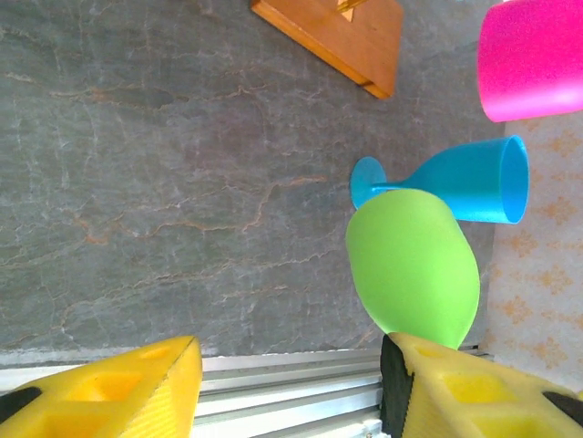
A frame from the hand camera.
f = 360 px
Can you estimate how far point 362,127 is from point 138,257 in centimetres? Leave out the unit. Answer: 30.6
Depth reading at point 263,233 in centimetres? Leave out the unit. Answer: 34.8
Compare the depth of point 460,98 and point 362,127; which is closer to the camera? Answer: point 362,127
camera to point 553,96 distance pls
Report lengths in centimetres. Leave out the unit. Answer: 22.5
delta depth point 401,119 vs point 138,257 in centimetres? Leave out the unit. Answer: 23.3
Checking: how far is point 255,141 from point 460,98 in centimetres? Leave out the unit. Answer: 46.3
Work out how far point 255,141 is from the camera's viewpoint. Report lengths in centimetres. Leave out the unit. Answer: 33.9
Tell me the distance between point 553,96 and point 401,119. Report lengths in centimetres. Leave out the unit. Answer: 28.5
